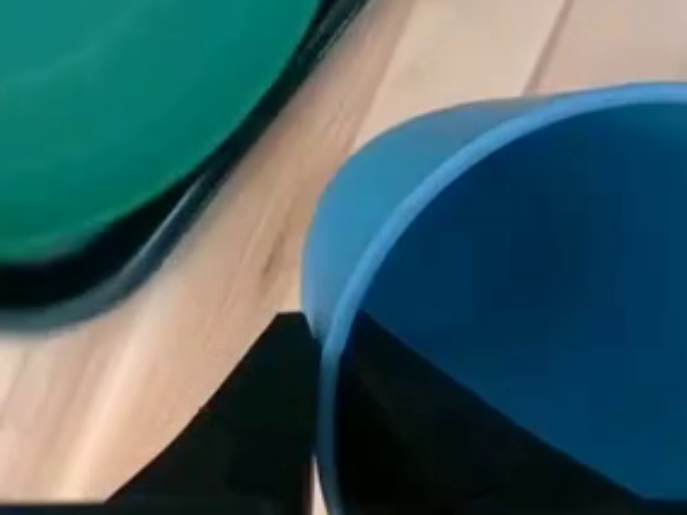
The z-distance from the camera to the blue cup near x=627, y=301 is 0.161 m.
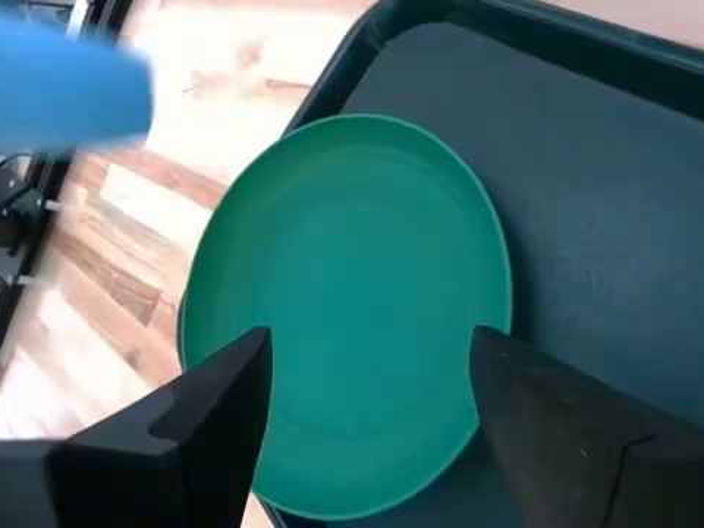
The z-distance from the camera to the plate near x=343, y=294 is 0.323 m.
